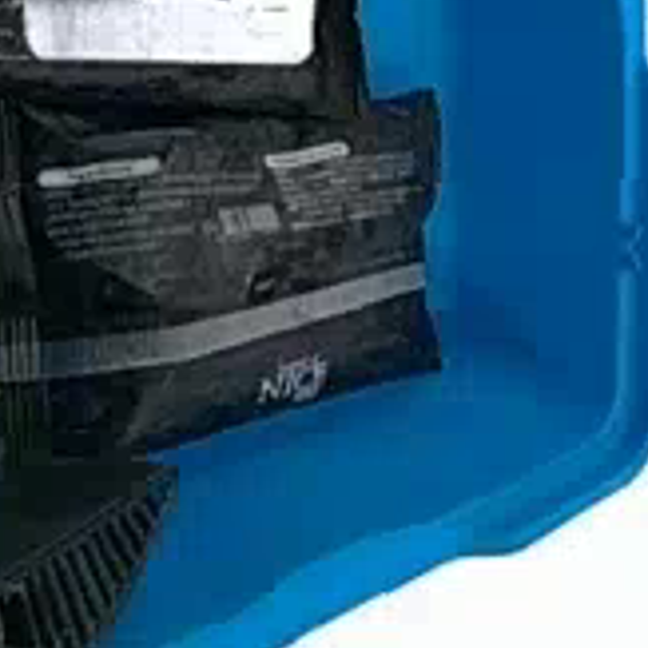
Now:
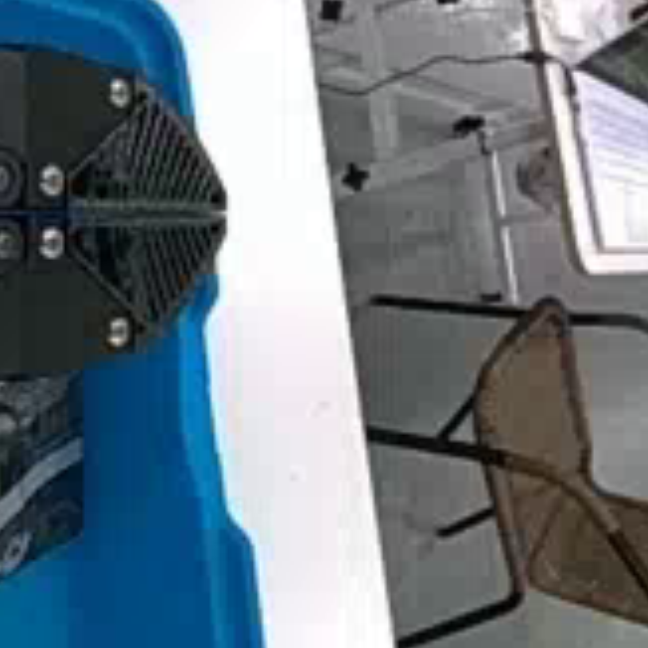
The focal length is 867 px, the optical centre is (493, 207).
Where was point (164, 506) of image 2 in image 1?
[587, 32]
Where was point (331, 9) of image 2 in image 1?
out of view
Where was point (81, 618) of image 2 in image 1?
[469, 156]
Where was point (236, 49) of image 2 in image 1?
out of view
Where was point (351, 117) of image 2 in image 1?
out of view
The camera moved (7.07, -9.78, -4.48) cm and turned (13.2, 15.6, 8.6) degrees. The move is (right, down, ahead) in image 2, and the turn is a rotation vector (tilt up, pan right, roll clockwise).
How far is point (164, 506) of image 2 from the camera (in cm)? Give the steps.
Same point in image 1: (587, 32)
Lens distortion: small
With the camera's turn undone = (587, 32) rotated by (-13.2, -15.6, -8.6) degrees = (337, 240)
Shift in y = 240 − 506 = -266 px
Pixels from centre = 240 − 207 = 33 px
Depth = (focal length × move down − pixels from centre × move ahead) / shift = (867 × (-9.78) − 33 × (-4.48)) / (-266) = (-8479.26 − (-147.84)) / (-266) = -8331.42 / (-266) = 31.3 cm
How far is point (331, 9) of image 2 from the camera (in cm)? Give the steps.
Same point in image 1: out of view, so can't triangulate
Estimated depth ≈ 134.1 cm
